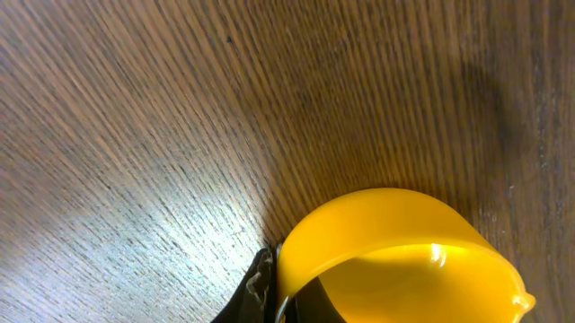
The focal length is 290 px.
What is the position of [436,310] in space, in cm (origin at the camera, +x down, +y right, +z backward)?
(5.3, 5.3, -10.3)

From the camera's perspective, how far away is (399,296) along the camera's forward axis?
10.8 centimetres

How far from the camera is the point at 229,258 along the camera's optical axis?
0.341 ft

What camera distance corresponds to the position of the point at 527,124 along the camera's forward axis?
8.3 cm

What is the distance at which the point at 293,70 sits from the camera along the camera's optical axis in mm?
73

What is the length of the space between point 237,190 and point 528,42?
87mm

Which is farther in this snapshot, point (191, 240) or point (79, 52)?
point (191, 240)

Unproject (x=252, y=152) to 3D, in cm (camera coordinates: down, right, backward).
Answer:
(-0.3, -1.0, -8.4)

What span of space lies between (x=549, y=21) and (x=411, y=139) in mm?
41

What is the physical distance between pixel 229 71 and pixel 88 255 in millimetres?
84

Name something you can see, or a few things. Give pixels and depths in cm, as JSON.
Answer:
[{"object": "yellow cup", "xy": [404, 255], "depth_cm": 10.4}]

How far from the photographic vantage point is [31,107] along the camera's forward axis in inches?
2.98

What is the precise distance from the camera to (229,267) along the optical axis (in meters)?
0.106

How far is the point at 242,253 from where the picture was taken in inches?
4.04

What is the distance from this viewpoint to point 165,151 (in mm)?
83

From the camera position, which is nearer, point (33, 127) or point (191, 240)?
point (33, 127)
